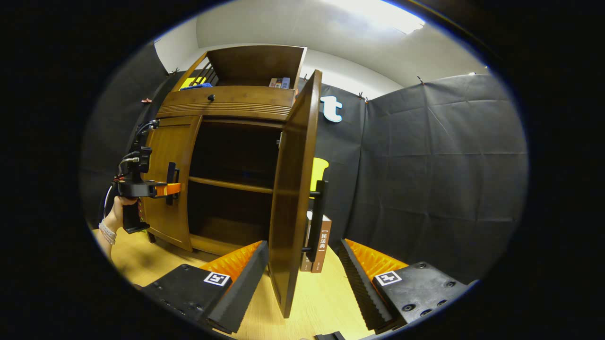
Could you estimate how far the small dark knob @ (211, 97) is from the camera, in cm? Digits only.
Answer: 38.6
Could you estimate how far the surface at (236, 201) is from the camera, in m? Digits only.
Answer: 0.735
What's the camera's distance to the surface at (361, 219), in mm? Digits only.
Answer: 1022
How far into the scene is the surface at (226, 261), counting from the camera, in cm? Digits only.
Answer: 9.1
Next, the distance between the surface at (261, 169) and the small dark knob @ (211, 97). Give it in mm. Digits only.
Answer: 463
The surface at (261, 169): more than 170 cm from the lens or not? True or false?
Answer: false
